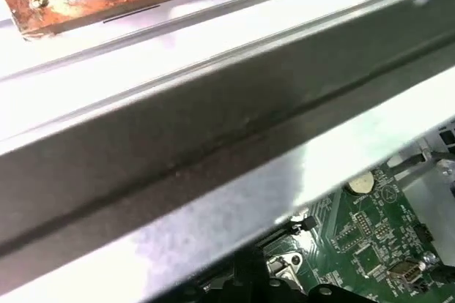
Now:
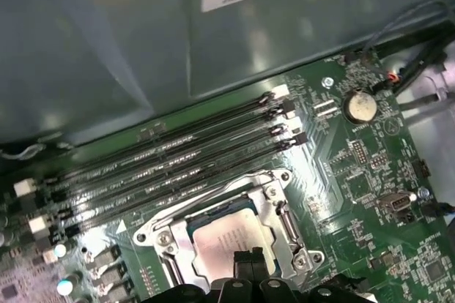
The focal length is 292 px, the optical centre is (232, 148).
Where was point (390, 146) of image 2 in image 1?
[391, 214]
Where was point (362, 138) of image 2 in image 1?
[364, 209]
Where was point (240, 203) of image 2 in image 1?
hidden
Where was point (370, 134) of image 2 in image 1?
[370, 204]
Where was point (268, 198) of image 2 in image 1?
hidden
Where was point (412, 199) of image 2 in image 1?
[422, 268]
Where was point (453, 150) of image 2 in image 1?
[447, 206]
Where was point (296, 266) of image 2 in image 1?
out of view
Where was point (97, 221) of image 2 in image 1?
out of view
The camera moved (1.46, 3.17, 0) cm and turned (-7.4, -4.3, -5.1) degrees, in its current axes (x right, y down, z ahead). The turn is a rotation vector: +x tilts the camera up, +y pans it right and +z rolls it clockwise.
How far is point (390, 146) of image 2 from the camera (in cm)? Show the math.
Match in image 1: (391, 214)
Lens distortion: small
Without the rotation = (391, 214) rotated by (7.4, 4.3, 5.1) degrees = (411, 192)
Disparity in y = 192 - 146 = 46 px
Pixels from centre = 192 - 148 = 44 px
Depth = (focal length * move down - pixels from centre * move ahead) / disparity = (292 * 3.17 - 44 * 0) / 46 = (925.64 - 0) / 46 = 925.64 / 46 = 20.1 cm
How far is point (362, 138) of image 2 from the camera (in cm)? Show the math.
Match in image 1: (364, 209)
Lens distortion: small
Without the rotation = (364, 209) rotated by (7.4, 4.3, 5.1) degrees = (384, 185)
Disparity in y = 185 - 138 = 47 px
Pixels from centre = 185 - 148 = 37 px
Depth = (focal length * move down - pixels from centre * move ahead) / disparity = (292 * 3.17 - 37 * 0) / 47 = (925.64 - 0) / 47 = 925.64 / 47 = 19.7 cm
